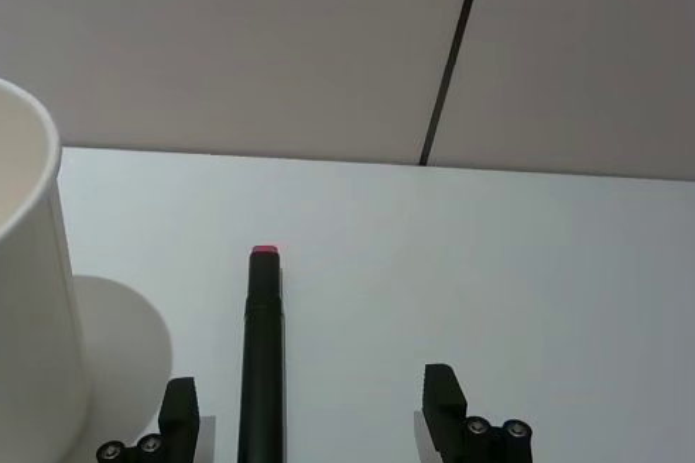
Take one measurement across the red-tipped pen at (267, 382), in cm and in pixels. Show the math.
Actual size ≈ 1.6 cm
Edges: (242, 381), (284, 383)
Apparent size = √((284 − 242)² + (383 − 381)²) = 42 px
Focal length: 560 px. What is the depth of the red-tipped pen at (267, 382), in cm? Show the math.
Depth = focal length × actual size / apparent size = 560 × 1.6 / 42 = 21.3 cm
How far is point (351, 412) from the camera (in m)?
0.215
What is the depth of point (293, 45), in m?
0.272
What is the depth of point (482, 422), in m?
0.146
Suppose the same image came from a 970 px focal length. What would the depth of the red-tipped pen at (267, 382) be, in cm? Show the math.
Depth = focal length × actual size / apparent size = 970 × 1.6 / 42 = 37.0 cm
